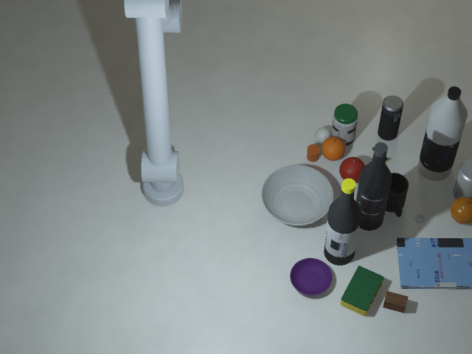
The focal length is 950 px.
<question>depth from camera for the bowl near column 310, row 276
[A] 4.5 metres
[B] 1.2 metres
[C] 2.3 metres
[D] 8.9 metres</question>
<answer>[C] 2.3 metres</answer>
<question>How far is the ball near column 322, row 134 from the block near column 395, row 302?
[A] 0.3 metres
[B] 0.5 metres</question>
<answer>[B] 0.5 metres</answer>
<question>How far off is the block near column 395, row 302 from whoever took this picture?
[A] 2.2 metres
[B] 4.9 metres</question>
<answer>[A] 2.2 metres</answer>
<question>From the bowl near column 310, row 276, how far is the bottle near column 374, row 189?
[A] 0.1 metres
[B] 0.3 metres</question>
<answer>[B] 0.3 metres</answer>
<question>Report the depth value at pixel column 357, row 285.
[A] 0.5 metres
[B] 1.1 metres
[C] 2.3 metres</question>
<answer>[C] 2.3 metres</answer>
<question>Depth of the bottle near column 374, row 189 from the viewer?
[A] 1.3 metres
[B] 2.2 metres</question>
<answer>[B] 2.2 metres</answer>
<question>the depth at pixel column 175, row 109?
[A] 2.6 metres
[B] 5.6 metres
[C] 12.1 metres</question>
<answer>[A] 2.6 metres</answer>
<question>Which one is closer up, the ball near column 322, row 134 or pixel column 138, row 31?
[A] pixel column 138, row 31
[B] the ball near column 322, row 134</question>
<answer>[A] pixel column 138, row 31</answer>
